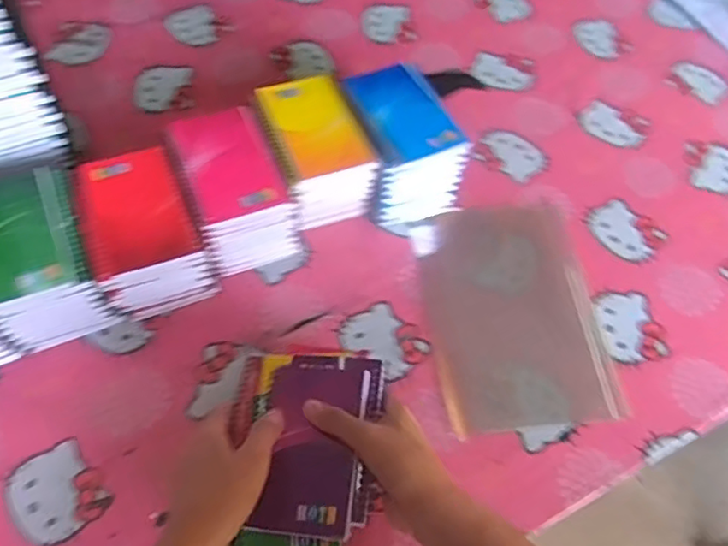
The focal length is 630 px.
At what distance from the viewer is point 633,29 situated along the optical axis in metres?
0.932

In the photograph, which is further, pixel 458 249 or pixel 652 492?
pixel 652 492

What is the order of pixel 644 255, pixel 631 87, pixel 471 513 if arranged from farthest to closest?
1. pixel 631 87
2. pixel 644 255
3. pixel 471 513

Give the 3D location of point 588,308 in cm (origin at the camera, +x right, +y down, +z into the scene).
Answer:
(23.7, 3.8, 66.9)

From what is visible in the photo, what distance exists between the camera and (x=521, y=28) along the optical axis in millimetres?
892

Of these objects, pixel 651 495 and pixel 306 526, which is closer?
pixel 306 526

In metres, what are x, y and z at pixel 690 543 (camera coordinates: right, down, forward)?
(0.751, 0.621, 1.464)

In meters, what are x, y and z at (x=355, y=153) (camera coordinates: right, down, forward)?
(-0.009, -0.120, 0.630)

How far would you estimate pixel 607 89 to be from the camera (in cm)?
84.9

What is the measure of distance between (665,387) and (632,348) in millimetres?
47

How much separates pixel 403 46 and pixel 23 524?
2.335 ft

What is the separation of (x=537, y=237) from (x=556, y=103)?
0.222 m

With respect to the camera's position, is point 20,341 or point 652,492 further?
point 652,492

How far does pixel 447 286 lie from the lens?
2.213 feet

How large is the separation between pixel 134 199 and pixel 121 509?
10.67 inches

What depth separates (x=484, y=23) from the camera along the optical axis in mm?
896

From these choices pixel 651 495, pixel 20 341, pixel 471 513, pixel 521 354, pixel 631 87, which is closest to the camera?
pixel 471 513

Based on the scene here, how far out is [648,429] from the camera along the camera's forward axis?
60.4 centimetres

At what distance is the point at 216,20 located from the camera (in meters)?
0.841

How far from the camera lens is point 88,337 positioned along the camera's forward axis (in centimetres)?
59.9

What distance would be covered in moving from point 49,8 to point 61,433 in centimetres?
58.4

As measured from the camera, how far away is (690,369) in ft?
2.122

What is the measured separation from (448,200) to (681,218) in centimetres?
27.5
